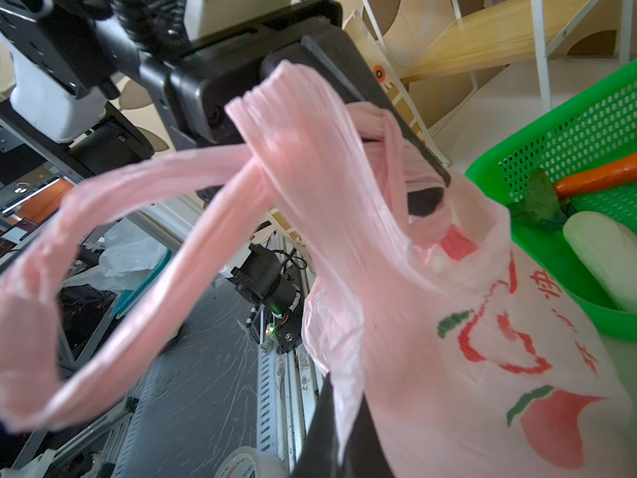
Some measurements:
Find the depth of the surface at <332, 399>. Answer in mm. A rough figure will do. Approximately 75 mm
How far away does the surface at <265, 396> sit from the point where this was shot (mm)? A rough figure will do. Approximately 458 mm
What's the depth to the surface at <92, 434> (mm)? A rough figure will do. Approximately 698 mm
Guess how far the surface at <466, 96> is from the lens. Answer in mm. A rough figure will do. Approximately 658 mm
How far away does the surface at <544, 152> sit from the point where this was shot (mm)? A rough figure will do. Approximately 333 mm
Distance from the surface at <136, 246> to the surface at <332, 399> (mm)? A rough figure will do. Approximately 1004 mm
